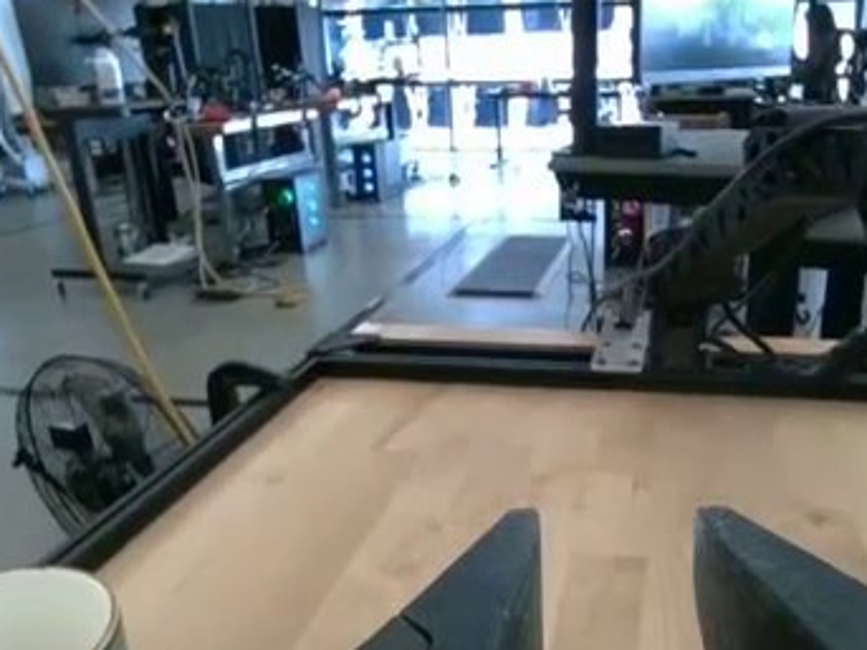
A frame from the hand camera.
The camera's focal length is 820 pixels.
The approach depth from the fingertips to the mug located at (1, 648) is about 12.9 centimetres.
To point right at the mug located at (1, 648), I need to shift 19.1 centimetres to the left and 11.9 centimetres down.
